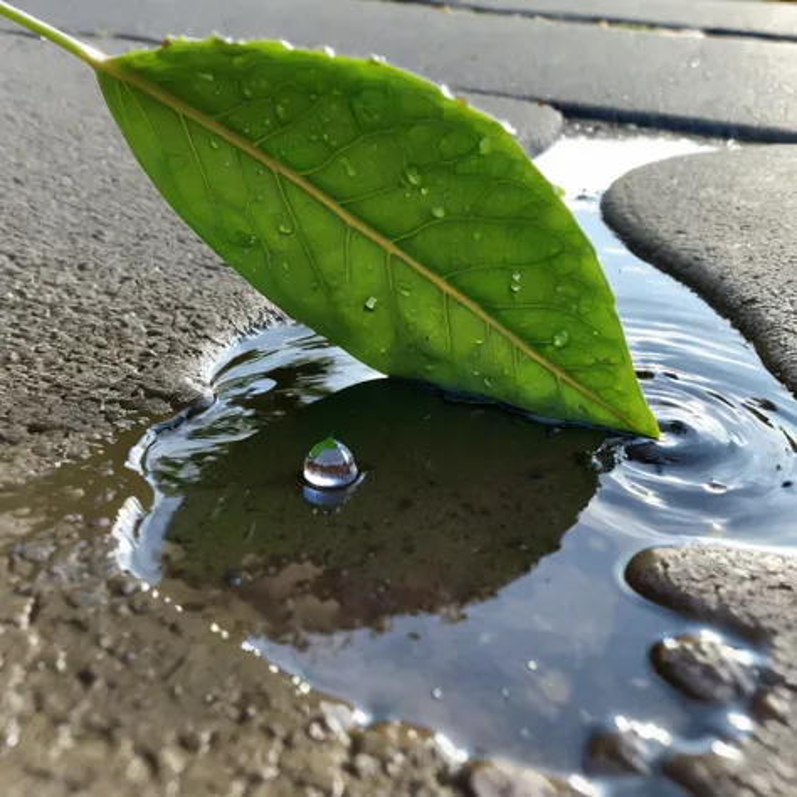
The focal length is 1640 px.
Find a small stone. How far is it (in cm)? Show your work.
Location: (707, 668)
Edge pixels: (651, 653), (757, 683)
Size in pixels = sqrt((757 - 651)**2 + (683 - 653)**2) = 110 px
Physical size ~ 1.2 cm
Depth = focal length * physical size / size in pixels = 1640 * 1.2 / 110 = 17.9 cm
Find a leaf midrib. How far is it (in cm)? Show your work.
Location: (343, 216)
Edge pixels: (106, 59), (631, 422)
Size in pixels = sqrt((631 - 106)**2 + (422 - 59)**2) = 638 px
Physical size ~ 8.2 cm
Depth = focal length * physical size / size in pixels = 1640 * 8.2 / 638 = 21.1 cm
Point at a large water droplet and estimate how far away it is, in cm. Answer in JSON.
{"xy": [330, 466], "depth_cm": 21.4}
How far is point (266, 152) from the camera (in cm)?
21.3
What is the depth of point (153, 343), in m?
0.253
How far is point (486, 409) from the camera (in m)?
0.234
